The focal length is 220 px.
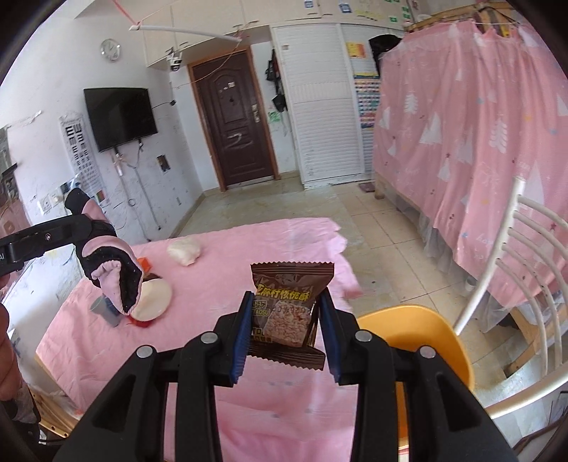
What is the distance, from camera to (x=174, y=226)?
2164 mm

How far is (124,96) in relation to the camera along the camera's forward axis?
46.67 inches

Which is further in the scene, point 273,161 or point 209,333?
point 273,161

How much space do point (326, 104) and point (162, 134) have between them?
186.9 centimetres

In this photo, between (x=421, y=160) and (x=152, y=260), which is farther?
(x=421, y=160)

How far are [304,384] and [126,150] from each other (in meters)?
2.070

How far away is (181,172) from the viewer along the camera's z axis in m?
2.438

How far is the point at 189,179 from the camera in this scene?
2.645 metres

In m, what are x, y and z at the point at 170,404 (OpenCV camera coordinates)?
(-0.100, 0.141, 0.130)

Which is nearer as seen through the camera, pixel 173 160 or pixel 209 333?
pixel 209 333

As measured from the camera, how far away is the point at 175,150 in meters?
2.306

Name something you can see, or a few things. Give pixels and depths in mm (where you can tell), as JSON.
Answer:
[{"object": "television", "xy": [120, 117], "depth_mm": 1196}, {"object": "tiled floor", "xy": [373, 220], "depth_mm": 1714}, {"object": "pink curtain", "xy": [472, 149]}, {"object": "brown door", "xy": [236, 121], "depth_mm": 2612}]

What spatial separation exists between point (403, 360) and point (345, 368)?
0.075ft

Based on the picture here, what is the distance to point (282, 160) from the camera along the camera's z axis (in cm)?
292.0

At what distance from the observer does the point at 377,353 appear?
6.5 centimetres

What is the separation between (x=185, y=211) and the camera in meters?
2.456

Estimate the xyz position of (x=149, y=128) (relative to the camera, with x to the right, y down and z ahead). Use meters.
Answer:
(-1.349, -1.138, 1.648)

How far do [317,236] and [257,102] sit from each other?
2846mm
